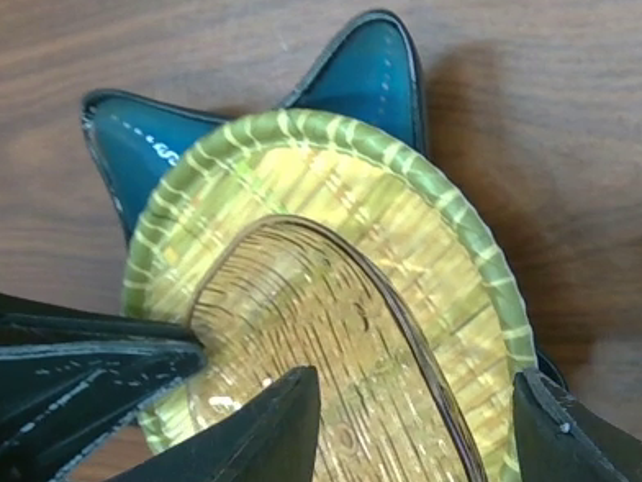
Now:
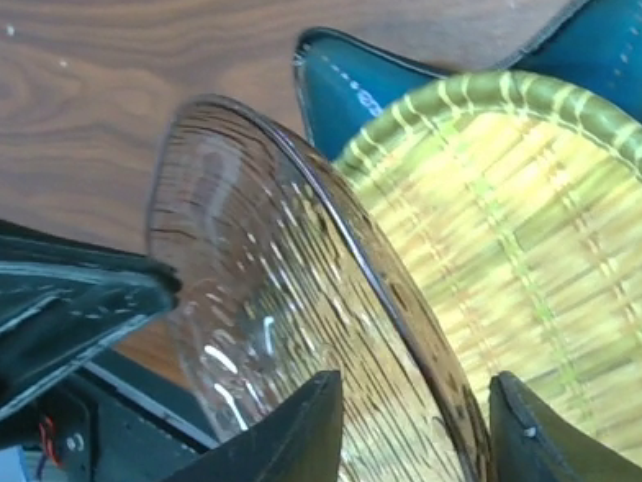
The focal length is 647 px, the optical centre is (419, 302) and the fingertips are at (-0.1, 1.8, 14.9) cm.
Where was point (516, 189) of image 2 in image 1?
[314, 213]
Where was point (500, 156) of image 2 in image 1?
[293, 186]
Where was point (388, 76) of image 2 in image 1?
[179, 126]
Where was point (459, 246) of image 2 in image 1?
[276, 273]
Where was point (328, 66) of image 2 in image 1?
[119, 124]
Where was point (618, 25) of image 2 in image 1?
[373, 59]
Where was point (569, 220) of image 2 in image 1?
[364, 233]
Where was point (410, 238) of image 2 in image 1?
[229, 273]
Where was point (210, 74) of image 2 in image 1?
out of view
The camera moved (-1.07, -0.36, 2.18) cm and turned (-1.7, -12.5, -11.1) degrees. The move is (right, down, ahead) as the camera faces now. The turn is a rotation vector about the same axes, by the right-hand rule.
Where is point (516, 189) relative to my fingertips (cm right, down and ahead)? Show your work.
In image 1: (314, 213)
Lens distortion: small
With the camera's turn undone = (314, 213) rotated by (1.7, 12.5, 11.1) degrees = (476, 189)
Shift in x = 476 − 516 = -40 px
Pixels from centre = 476 − 419 = 57 px
Depth = (focal length × move right − pixels from centre × move ahead) / shift = (647 × (-1.07) − 57 × 2.18) / (-40) = (-692.29 − 124.26) / (-40) = -816.55 / (-40) = 20.4 cm
Right of the camera = (x − centre x) × depth / focal length = (516 − 419) × 20.4 / 647 = 3.1 cm
Down from the camera = (y − centre y) × depth / focal length = (189 − 302) × 20.4 / 647 = -3.6 cm
From the fingertips = (right, down, depth) − fingertips = (3.1, -3.6, 20.4) − (-0.1, 1.8, 14.9) = (3.2, -5.4, 5.5) cm
Is that point where the fingertips would close? no
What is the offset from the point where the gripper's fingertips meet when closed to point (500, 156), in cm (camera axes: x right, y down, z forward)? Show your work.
In image 1: (293, 186)
Lens distortion: small
With the camera's turn undone = (293, 186) rotated by (1.7, 12.5, 11.1) degrees = (461, 160)
Shift in x = 461 − 500 = -39 px
Pixels from centre = 461 − 419 = 42 px
Depth = (focal length × move right − pixels from centre × move ahead) / shift = (647 × (-1.07) − 42 × 2.18) / (-39) = (-692.29 − 91.56) / (-39) = -783.85 / (-39) = 20.1 cm
Right of the camera = (x − centre x) × depth / focal length = (500 − 419) × 20.1 / 647 = 2.5 cm
Down from the camera = (y − centre y) × depth / focal length = (156 − 302) × 20.1 / 647 = -4.5 cm
From the fingertips = (right, down, depth) − fingertips = (2.5, -4.5, 20.1) − (-0.1, 1.8, 14.9) = (2.6, -6.3, 5.2) cm
Is that point where the fingertips would close? no
